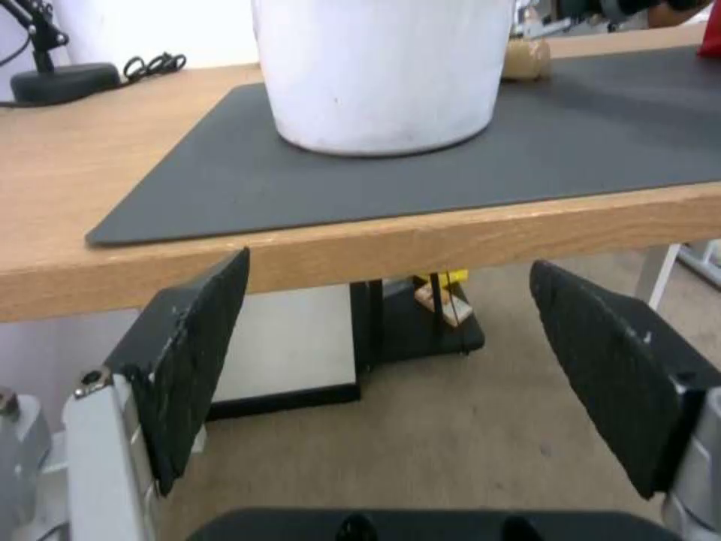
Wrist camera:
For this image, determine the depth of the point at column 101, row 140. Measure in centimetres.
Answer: 36.5 centimetres
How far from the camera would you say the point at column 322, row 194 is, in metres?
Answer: 0.236 metres
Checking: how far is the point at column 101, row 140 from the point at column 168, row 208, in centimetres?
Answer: 20.3 centimetres
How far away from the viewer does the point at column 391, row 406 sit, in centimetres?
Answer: 111.4 centimetres
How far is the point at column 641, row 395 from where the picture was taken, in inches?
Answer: 3.2 inches
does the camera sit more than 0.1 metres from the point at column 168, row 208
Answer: yep
